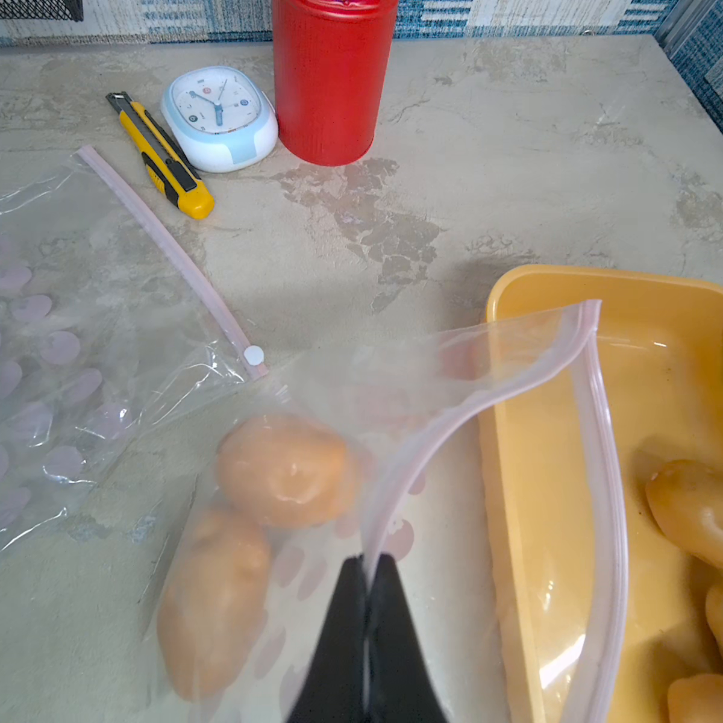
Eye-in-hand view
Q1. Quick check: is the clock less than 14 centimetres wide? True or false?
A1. true

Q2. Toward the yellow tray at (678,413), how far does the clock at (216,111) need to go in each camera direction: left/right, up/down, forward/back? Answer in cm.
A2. 42.7 to the right, 26.6 down, 1.8 back

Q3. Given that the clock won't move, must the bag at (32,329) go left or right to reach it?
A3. right

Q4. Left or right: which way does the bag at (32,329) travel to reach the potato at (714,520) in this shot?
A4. right

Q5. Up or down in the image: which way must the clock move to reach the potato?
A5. down

